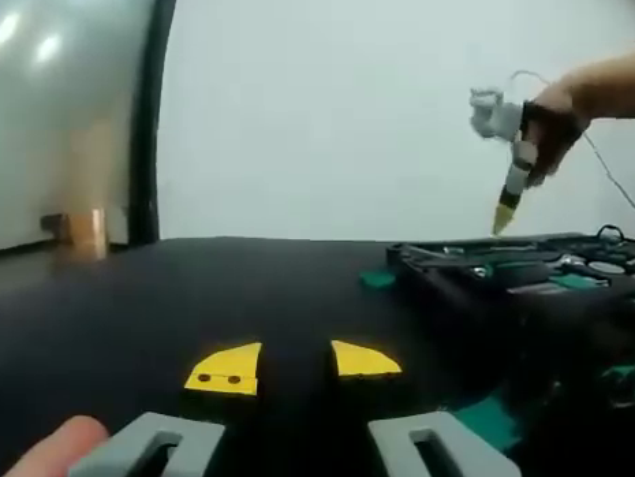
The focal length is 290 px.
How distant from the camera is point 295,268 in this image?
34.0 cm

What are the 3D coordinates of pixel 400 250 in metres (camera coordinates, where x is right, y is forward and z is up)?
(0.077, 0.261, -0.012)

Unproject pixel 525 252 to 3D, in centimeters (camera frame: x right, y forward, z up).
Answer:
(22.3, 25.1, -1.9)

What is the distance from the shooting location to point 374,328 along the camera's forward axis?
168mm

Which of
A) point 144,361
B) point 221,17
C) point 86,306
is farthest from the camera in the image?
point 221,17

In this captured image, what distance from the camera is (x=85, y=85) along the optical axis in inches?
13.70

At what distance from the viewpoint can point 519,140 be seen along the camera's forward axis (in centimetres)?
26.7

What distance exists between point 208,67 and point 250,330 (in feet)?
2.115

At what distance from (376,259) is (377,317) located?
0.876 ft

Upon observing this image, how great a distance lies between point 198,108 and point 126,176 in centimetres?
23.2

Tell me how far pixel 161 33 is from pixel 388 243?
0.757m

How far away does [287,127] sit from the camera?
59.2cm

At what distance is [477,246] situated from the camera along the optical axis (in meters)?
0.288

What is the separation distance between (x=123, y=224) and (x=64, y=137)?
0.844ft

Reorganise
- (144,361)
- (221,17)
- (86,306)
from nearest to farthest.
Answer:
(144,361) → (86,306) → (221,17)

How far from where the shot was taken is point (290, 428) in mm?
82

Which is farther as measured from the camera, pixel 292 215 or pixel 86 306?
pixel 292 215

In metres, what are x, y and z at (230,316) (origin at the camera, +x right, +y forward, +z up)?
(-0.056, 0.178, -0.052)

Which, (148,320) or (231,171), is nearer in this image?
(148,320)

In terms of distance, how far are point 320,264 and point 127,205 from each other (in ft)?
1.586

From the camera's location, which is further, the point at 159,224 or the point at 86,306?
the point at 159,224

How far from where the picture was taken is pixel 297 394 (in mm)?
101

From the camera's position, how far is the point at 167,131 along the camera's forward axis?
587mm
